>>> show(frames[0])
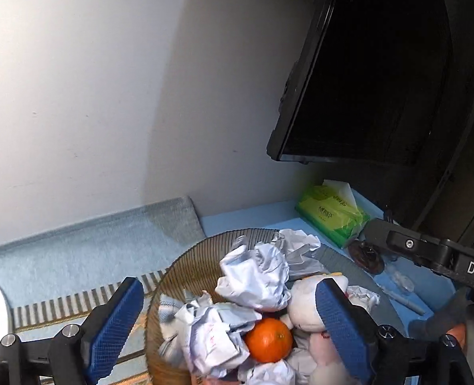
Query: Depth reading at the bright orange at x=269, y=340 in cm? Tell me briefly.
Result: Its depth is about 16.0 centimetres.
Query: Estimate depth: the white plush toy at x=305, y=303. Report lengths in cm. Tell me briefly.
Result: Roughly 18.0 centimetres.
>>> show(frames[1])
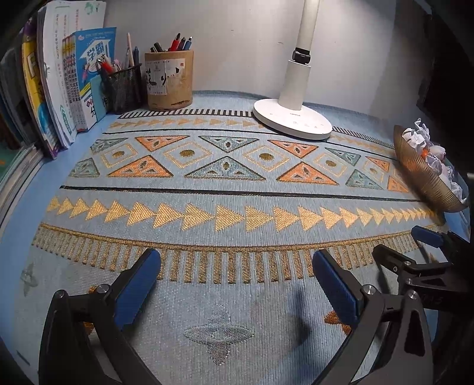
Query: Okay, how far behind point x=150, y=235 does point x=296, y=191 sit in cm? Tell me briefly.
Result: Estimated 5.2 centimetres.
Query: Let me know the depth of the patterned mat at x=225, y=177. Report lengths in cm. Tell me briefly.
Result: 19.3 centimetres.
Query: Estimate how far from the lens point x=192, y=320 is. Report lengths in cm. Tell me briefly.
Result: It's 9.9 centimetres away.
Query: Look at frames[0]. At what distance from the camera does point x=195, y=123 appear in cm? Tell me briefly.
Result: About 28.9 centimetres.
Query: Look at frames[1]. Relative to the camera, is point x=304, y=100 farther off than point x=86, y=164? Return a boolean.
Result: true
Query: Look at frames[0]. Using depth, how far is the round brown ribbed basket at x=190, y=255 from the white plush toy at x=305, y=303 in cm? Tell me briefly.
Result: Roughly 11.4 centimetres.
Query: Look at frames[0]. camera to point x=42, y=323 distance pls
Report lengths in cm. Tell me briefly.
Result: It's roughly 15.9 centimetres from the lens.
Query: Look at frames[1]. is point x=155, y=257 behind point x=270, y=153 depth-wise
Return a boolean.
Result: false
